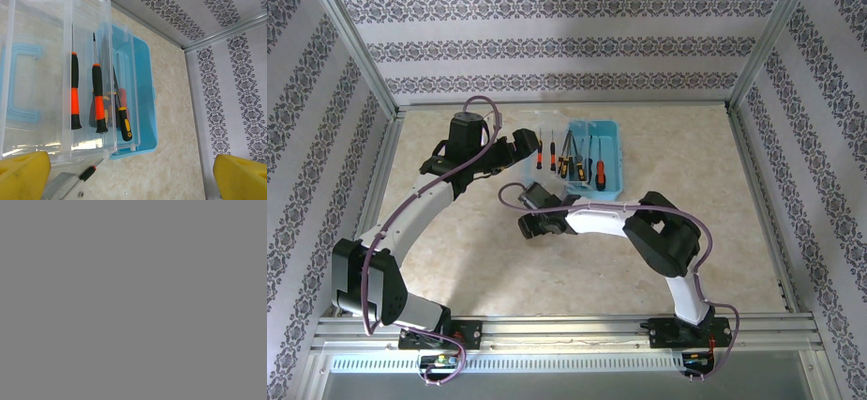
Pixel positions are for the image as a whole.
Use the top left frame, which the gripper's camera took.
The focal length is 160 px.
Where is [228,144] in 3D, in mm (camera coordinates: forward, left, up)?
(673, -404, -178)

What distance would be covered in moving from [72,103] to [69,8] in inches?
4.97

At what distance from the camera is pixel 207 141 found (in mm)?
727

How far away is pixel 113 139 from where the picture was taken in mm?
216

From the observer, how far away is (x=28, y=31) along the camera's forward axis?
28.1cm

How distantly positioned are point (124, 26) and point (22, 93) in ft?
0.726

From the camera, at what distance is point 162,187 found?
474 mm

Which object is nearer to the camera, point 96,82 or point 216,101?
point 96,82

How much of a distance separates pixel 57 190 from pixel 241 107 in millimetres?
714

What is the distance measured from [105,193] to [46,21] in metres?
0.360

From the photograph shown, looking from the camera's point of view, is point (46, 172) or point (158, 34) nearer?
point (46, 172)

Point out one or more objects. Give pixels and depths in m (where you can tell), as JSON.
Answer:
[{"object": "clear plastic lid", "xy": [54, 62]}, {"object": "blue carry handle", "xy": [25, 47], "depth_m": 0.273}, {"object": "yellow-and-black screwdriver", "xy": [125, 125], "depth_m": 0.289}, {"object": "red-handled screwdriver", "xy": [122, 98]}]

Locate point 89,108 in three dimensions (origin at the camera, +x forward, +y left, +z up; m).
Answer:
(0.253, 0.064, -0.010)

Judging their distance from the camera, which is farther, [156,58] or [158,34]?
[158,34]

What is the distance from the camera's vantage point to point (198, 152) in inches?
27.00

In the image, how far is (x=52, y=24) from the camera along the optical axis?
316mm

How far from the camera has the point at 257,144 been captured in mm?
608

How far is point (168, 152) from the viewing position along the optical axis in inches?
20.84
